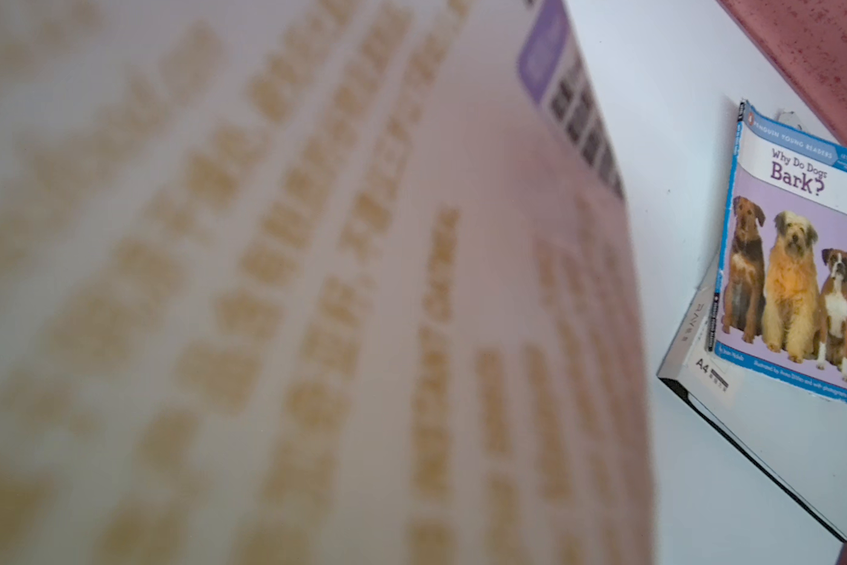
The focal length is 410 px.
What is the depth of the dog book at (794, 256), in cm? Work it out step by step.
Physical size ≈ 22.7 cm
Edge pixels: (777, 378), (812, 135)
Apparent size = sqrt((812 - 777)^2 + (378 - 135)^2) = 246 px
Distance = focal length * physical size / apparent size = 410 * 22.7 / 246 = 37.8 cm
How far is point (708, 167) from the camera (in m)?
0.400
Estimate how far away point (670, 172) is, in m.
0.388
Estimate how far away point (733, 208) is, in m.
0.362
